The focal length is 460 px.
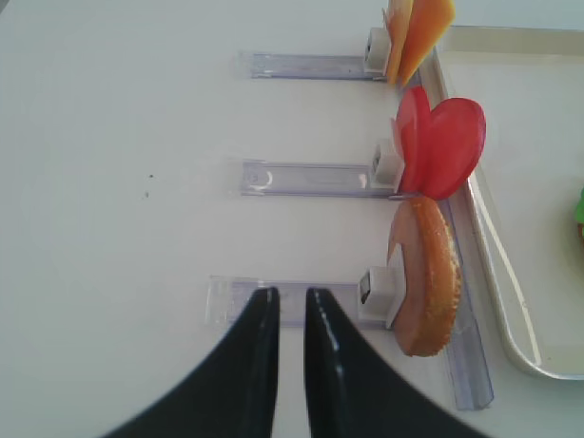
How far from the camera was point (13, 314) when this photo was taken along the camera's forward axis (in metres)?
0.325

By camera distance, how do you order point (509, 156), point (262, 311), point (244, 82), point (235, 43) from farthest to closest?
point (235, 43) → point (244, 82) → point (509, 156) → point (262, 311)

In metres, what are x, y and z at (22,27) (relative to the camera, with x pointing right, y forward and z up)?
(-0.294, 0.503, 0.210)

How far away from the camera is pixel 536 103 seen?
45.2 centimetres

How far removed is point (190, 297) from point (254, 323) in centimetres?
24.9

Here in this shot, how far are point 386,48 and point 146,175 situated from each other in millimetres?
249

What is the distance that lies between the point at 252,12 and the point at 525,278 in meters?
0.398

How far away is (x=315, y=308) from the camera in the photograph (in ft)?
0.342

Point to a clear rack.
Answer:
[288, 302]

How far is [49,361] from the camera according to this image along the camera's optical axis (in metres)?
0.308

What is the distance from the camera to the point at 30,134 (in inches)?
16.37

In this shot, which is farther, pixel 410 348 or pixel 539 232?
pixel 539 232

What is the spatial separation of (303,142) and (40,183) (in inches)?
8.84

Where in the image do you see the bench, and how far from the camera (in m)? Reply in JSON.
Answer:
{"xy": [107, 183], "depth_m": 0.388}

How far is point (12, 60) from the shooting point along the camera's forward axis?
1.547ft

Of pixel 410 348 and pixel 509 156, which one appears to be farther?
pixel 509 156

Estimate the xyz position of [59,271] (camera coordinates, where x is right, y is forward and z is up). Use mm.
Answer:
(-170, 343, -38)

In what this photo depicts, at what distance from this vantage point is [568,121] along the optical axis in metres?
0.439

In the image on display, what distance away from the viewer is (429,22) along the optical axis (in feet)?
1.316
